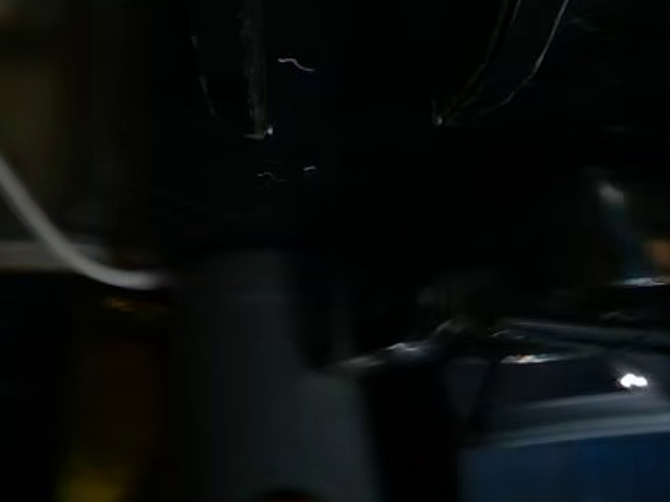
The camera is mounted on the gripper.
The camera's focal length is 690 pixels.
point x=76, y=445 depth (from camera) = 46.7 centimeters.
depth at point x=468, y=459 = 46.9 centimeters.
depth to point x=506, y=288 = 32.9 centimeters.
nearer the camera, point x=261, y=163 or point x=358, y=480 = Point x=261, y=163.
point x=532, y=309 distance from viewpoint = 32.4 centimeters.
